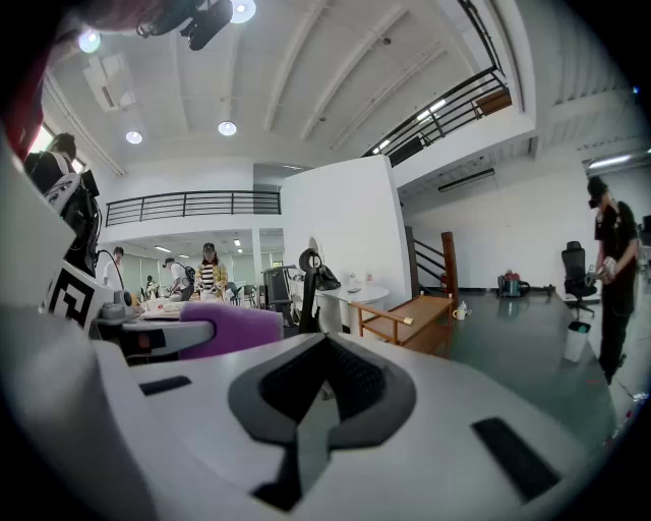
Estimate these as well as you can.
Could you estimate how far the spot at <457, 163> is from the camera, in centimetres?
160.2 centimetres
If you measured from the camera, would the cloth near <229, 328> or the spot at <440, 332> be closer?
The cloth near <229, 328>
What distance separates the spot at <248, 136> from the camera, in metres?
3.888 metres
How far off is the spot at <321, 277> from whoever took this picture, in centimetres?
138.4 centimetres
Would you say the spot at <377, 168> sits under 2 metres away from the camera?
Yep
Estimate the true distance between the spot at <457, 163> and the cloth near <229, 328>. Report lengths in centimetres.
289.2 centimetres
